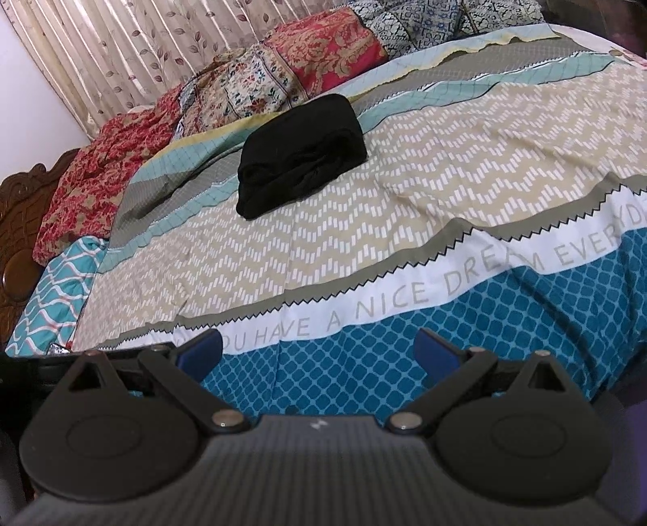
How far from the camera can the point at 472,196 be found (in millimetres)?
249

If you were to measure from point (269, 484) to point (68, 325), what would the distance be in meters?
0.86

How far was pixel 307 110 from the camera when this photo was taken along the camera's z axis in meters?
0.46

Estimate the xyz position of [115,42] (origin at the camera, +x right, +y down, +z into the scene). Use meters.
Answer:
(-0.957, -1.036, 0.912)

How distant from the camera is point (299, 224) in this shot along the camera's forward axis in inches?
14.59

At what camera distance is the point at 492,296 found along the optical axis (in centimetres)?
18.0

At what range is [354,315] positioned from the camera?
0.24 metres

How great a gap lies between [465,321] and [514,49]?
1.935ft

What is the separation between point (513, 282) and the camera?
0.568 feet

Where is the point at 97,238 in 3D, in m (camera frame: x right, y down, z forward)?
(-0.699, -0.068, 0.785)

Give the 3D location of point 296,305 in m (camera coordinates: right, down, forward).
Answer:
(-0.018, 0.042, 0.282)

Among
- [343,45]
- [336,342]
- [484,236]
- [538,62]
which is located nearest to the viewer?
[484,236]

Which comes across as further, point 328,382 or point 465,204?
point 465,204

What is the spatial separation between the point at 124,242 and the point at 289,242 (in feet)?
2.09

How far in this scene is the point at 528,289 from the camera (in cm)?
16.4

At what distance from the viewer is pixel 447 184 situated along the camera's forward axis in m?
0.27

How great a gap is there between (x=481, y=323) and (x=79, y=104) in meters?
1.82

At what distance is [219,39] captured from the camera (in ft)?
3.30

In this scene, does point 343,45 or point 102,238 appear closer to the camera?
point 343,45

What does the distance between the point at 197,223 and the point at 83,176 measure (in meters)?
0.82

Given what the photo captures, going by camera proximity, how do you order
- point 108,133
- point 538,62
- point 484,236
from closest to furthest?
1. point 484,236
2. point 538,62
3. point 108,133

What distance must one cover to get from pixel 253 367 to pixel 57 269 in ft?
2.83

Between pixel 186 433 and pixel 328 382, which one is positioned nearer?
pixel 186 433
